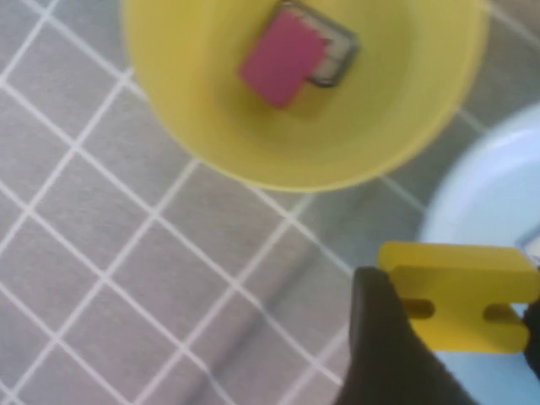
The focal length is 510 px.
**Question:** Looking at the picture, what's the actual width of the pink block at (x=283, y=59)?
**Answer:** ~0.031m

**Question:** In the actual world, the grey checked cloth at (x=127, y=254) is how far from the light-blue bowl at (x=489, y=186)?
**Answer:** ~0.156m

